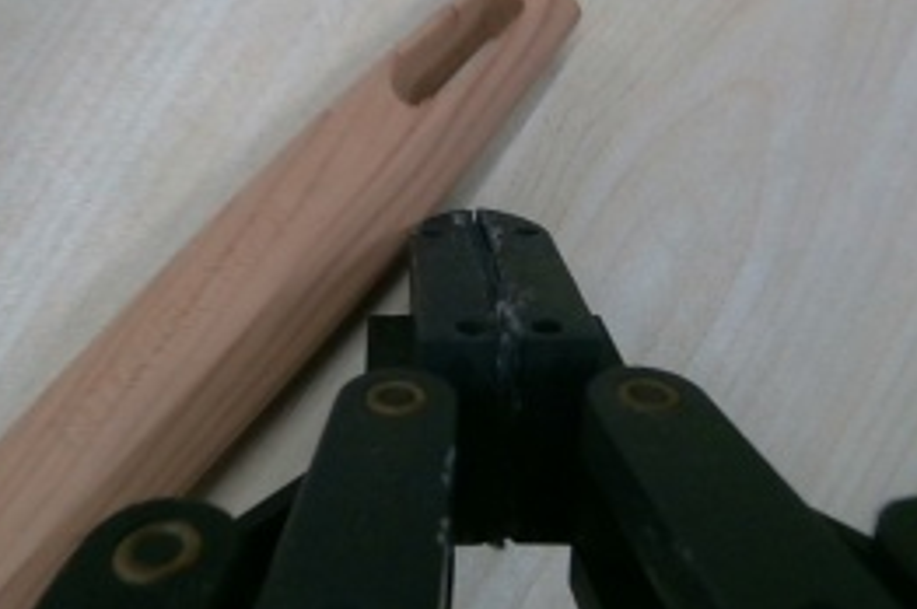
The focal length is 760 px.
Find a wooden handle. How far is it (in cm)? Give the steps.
Location: (169, 386)
Edges: (159, 273), (278, 387)
Span in pixels = √((278 - 159)² + (387 - 273)²) = 165 px
Real span ≈ 2.4 cm
Distance from the camera = focal length × real span / span in pixels = 760 × 2.4 / 165 = 11.1 cm
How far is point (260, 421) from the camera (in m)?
0.11
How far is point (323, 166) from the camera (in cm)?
11.1
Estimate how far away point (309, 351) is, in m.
0.11
